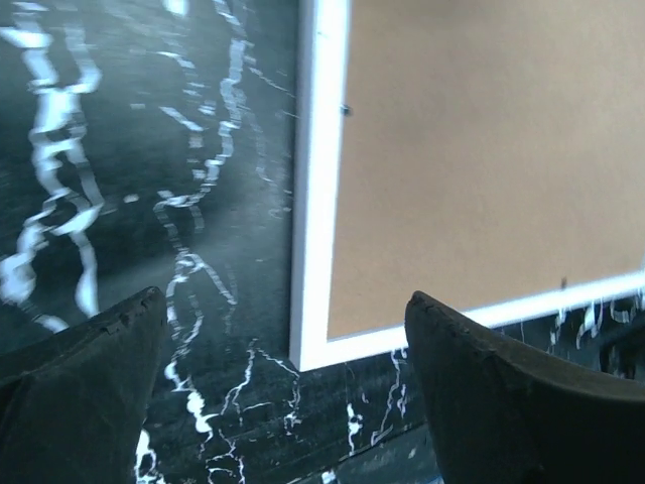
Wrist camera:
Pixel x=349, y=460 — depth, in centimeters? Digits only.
30.5
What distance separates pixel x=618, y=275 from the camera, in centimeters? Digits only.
38.7
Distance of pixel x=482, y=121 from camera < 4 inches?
no
